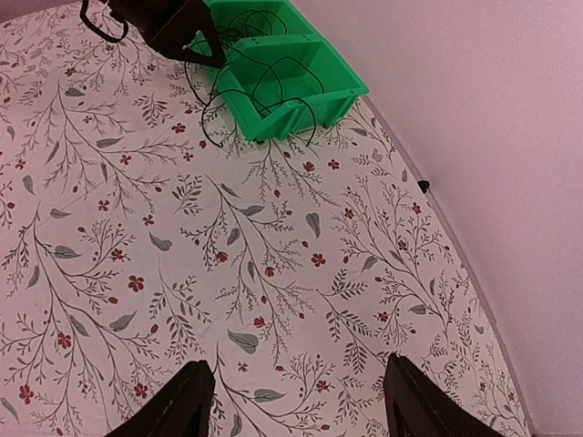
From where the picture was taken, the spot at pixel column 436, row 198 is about 49.4 cm away.
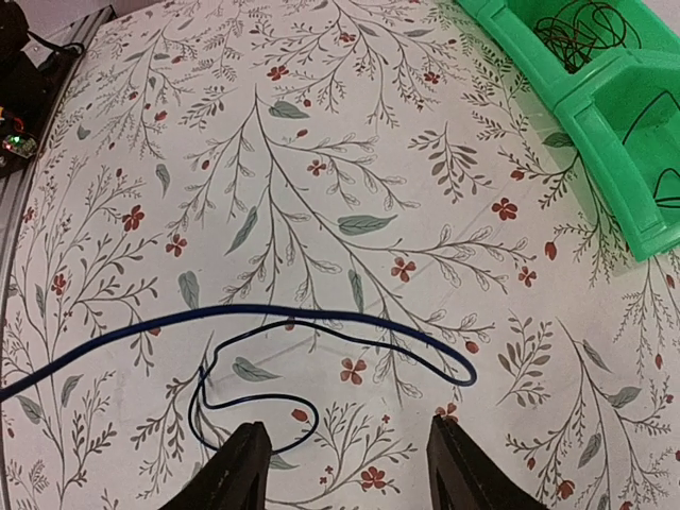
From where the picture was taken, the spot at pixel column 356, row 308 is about 19.3 cm away.
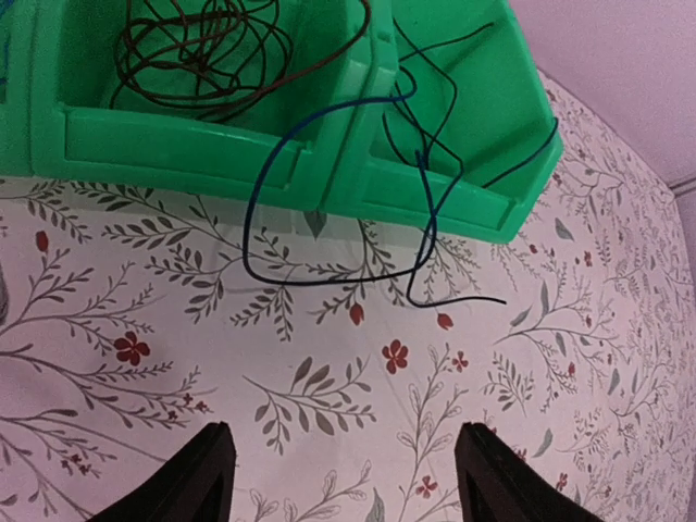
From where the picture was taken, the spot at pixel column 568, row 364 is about 25.1 cm away.
